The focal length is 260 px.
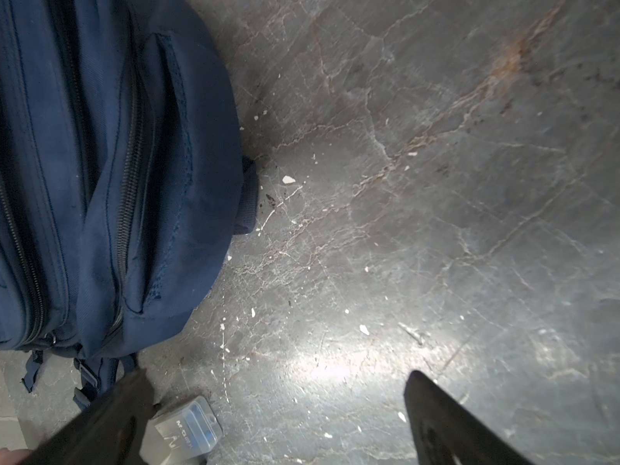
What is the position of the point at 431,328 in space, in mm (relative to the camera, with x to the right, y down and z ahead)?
(70, 53, 162)

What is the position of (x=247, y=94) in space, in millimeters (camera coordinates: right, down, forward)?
(-45, -90, 178)

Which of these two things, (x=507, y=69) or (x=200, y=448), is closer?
(x=507, y=69)

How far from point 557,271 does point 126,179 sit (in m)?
0.213

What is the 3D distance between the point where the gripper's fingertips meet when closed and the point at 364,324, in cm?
9.4

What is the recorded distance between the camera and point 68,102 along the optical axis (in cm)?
12.0

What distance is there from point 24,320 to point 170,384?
15.4 cm

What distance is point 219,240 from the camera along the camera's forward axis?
14.3cm

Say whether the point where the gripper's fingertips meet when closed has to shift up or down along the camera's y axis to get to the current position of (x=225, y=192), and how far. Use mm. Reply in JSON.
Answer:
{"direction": "up", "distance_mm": 71}

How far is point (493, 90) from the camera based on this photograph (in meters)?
0.136

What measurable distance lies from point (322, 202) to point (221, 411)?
206mm

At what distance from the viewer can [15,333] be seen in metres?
0.145

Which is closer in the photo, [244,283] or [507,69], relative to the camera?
[507,69]

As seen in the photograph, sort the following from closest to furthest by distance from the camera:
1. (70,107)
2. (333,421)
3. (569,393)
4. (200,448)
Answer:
(70,107)
(569,393)
(333,421)
(200,448)

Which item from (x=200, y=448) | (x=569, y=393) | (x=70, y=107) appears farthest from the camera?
(x=200, y=448)

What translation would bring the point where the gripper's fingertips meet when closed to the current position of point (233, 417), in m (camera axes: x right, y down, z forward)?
(-0.058, 0.108, 0.137)

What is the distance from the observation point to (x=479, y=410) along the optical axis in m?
0.161

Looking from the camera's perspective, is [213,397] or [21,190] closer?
[21,190]

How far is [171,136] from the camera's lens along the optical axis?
133 mm

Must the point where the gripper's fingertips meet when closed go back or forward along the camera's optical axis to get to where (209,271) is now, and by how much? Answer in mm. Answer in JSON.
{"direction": "forward", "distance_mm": 58}

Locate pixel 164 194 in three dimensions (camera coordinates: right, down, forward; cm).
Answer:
(-8.0, -1.9, 13.3)

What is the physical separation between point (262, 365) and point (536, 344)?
173 millimetres

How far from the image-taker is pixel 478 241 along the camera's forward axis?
0.148 metres

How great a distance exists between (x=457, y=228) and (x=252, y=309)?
14.9 cm

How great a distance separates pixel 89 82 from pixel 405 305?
0.211m

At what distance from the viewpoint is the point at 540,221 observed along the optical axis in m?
0.138

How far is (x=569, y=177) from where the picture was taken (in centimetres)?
13.3
